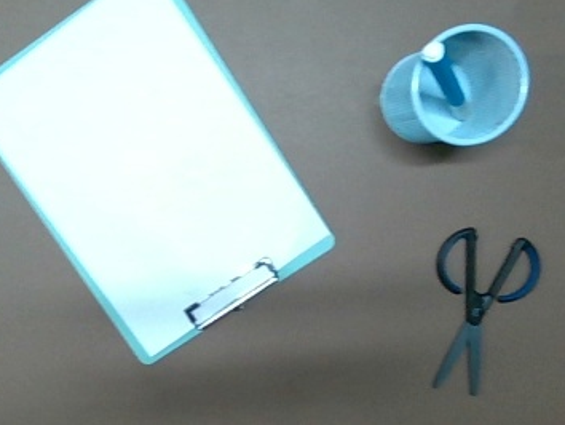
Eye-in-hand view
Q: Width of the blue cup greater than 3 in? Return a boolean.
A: True
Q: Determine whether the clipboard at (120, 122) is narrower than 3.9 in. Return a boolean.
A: False
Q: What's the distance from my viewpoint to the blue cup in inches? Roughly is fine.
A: 20
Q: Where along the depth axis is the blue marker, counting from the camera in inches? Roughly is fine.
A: 18
